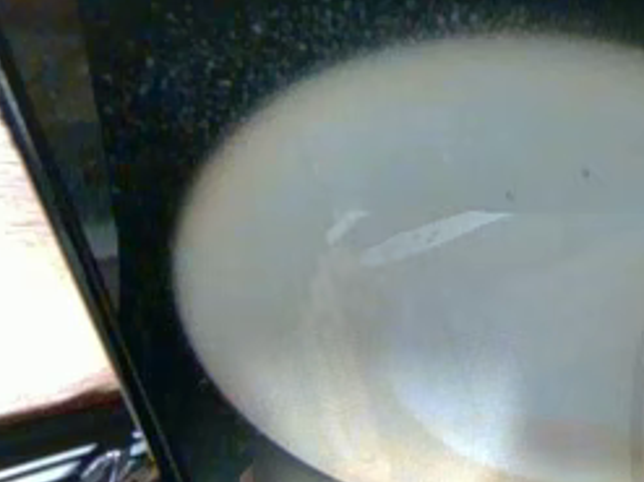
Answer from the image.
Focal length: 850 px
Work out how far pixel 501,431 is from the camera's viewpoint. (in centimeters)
7.6
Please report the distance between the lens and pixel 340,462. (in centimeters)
8.4
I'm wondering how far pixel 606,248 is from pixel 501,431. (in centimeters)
2.2
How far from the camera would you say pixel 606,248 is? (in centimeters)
6.3
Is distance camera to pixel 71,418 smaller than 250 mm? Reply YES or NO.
NO
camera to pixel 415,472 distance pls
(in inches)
3.2
